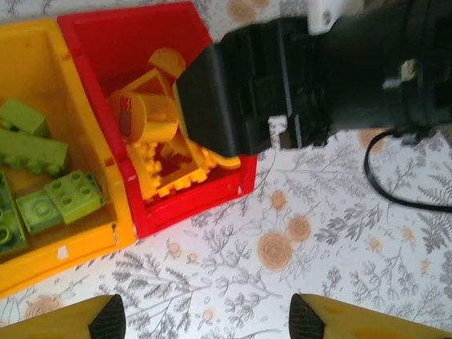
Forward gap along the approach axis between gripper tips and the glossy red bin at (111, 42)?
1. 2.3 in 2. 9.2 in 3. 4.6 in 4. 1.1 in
2
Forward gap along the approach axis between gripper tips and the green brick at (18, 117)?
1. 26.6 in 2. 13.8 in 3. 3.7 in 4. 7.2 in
4
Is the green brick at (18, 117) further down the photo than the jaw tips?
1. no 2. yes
1
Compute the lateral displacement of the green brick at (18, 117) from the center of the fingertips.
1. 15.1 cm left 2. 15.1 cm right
1
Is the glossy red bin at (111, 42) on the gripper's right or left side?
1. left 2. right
1
